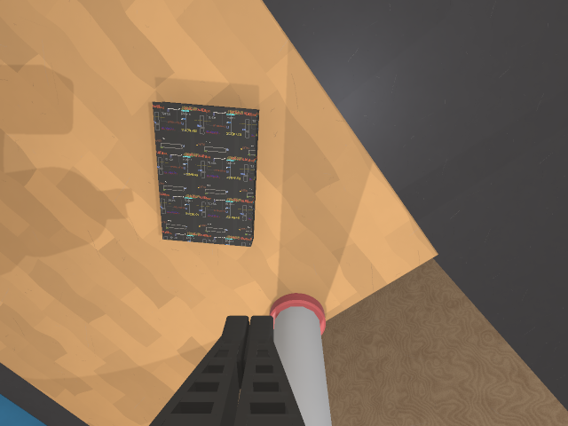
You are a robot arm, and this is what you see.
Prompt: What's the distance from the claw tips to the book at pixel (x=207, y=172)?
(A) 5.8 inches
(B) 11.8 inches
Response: (B)

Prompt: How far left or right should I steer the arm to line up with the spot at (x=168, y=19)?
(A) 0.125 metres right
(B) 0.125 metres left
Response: (B)

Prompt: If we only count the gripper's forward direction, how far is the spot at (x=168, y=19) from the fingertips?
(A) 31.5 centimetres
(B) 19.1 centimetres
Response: (A)

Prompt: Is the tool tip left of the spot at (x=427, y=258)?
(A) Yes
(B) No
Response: (A)

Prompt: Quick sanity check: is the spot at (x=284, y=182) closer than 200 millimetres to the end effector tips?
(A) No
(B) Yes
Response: (A)

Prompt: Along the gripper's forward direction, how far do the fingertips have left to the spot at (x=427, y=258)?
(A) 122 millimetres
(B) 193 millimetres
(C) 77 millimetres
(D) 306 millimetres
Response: (D)

